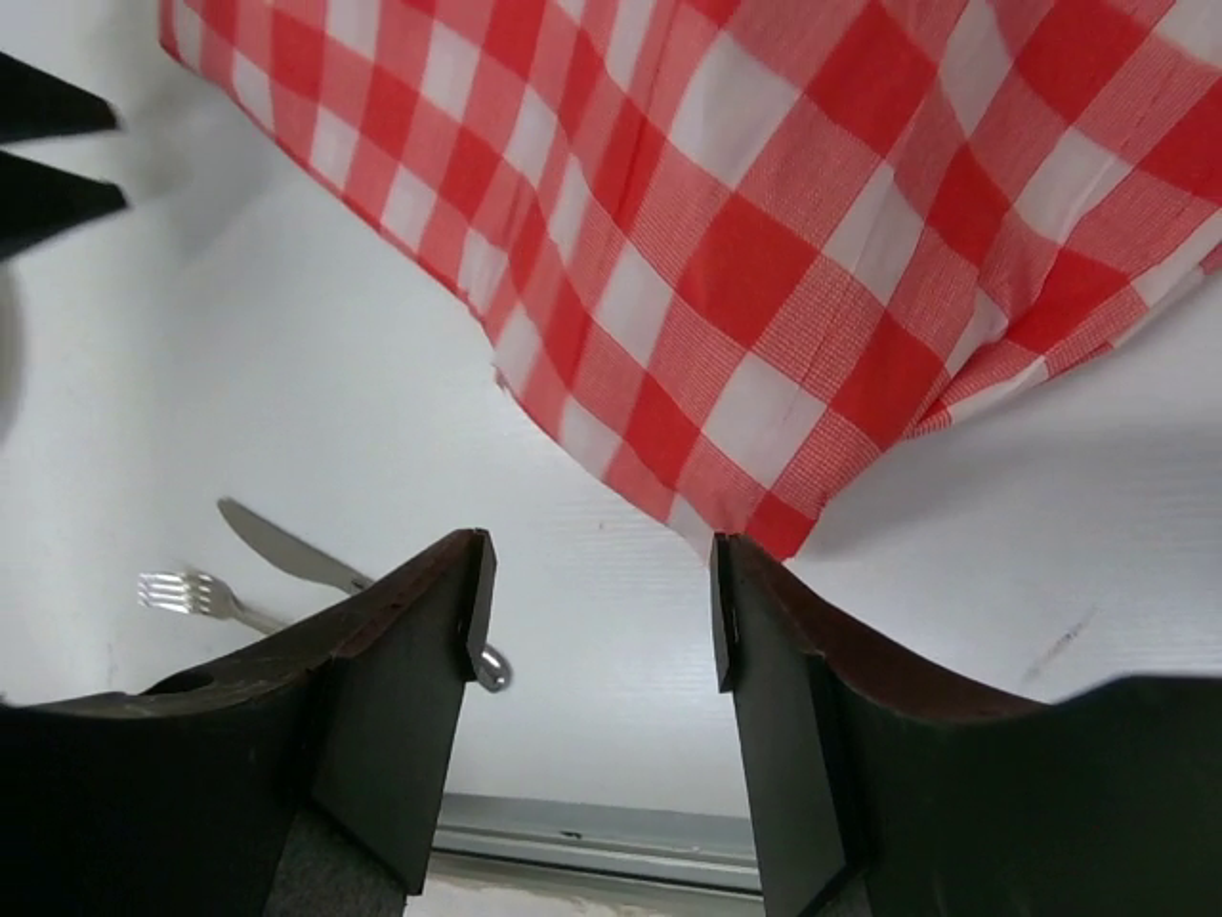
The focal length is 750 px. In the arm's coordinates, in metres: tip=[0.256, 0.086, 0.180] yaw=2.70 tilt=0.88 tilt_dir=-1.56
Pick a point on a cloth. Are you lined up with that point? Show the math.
Cloth: at (757, 243)
Where the gripper would land if lowered straight down: (752, 488)
Gap right in the image ~ 0.002 m
Gap up in the image ~ 0.072 m
Image right, in the arm's axes = (cos(yaw), sin(yaw)) = (cos(2.70), sin(2.70)) = (-0.904, 0.427)
Image up, in the arm's axes = (-sin(yaw), cos(yaw)) = (-0.427, -0.904)
Move = gap right * image right + gap up * image up = 0.002 * (-0.904, 0.427) + 0.072 * (-0.427, -0.904) = (-0.033, -0.064) m
Target = tip + move = (0.256, 0.086) + (-0.033, -0.064) = (0.223, 0.022) m
Length of the move = sqrt((-0.033)**2 + (-0.064)**2) = 0.072 m
Lined up (within 0.02 m)? 0.072 >= 0.02, so no
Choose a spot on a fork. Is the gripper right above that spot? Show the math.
Fork: at (188, 593)
Where the gripper would land if lowered straight down: (752, 488)
Gap right in the image ~ -0.404 m
Gap up in the image ~ -0.109 m
Image right, in the arm's axes = (cos(yaw), sin(yaw)) = (cos(2.70), sin(2.70)) = (-0.904, 0.427)
Image up, in the arm's axes = (-sin(yaw), cos(yaw)) = (-0.427, -0.904)
Move = gap right * image right + gap up * image up = -0.404 * (-0.904, 0.427) + (-0.109) * (-0.427, -0.904) = (0.412, -0.074) m
Target = tip + move = (0.256, 0.086) + (0.412, -0.074) = (0.668, 0.012) m
Length of the move = sqrt(0.412**2 + (-0.074)**2) = 0.419 m
Lined up (within 0.02 m)? 0.419 >= 0.02, so no
